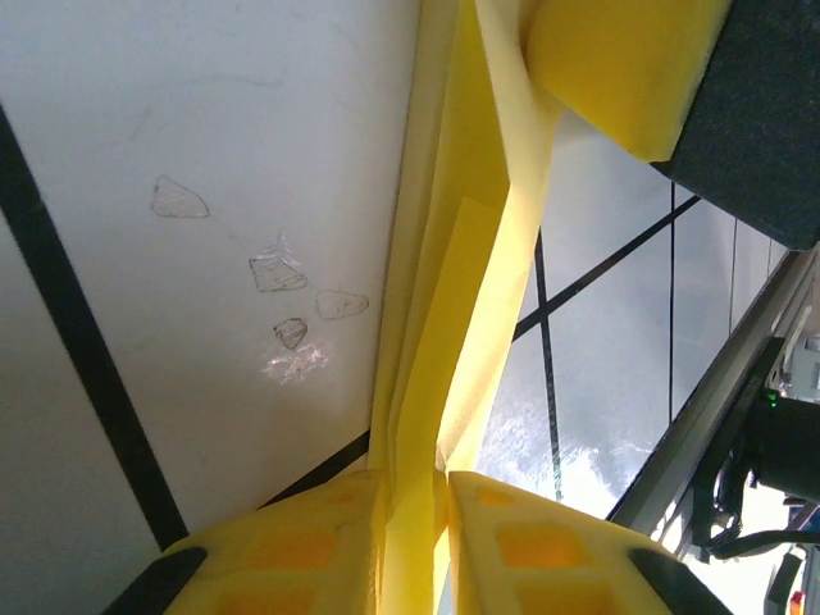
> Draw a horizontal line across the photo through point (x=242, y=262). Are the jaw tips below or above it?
Below
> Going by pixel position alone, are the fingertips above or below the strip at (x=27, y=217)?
Below
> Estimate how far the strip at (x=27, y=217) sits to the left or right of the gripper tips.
Left by 42 mm
